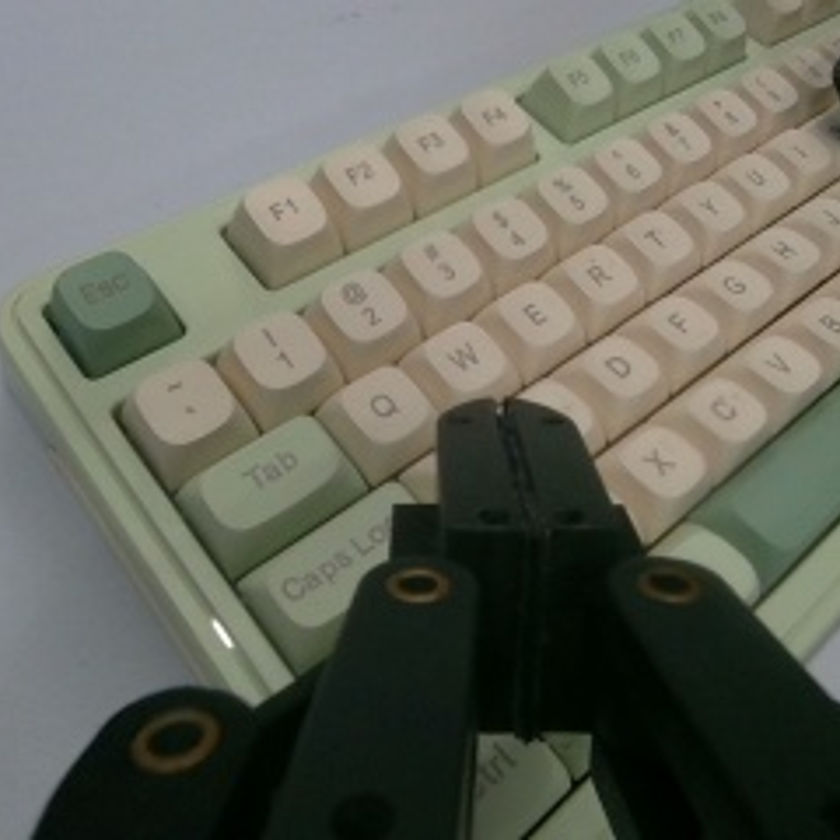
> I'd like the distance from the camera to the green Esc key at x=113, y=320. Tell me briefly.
About 13.3 centimetres from the camera.
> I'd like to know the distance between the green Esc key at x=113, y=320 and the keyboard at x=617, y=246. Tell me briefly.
The distance is about 10.4 centimetres.
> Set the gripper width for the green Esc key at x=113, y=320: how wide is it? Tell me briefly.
The green Esc key at x=113, y=320: about 1.8 centimetres.
